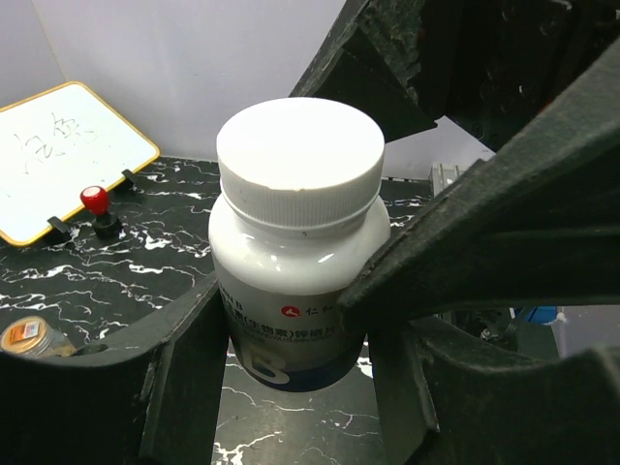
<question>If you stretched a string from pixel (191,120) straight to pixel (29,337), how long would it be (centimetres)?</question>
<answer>52.0</answer>
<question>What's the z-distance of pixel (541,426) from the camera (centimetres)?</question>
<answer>4.4</answer>
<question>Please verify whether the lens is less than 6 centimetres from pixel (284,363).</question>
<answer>nope</answer>
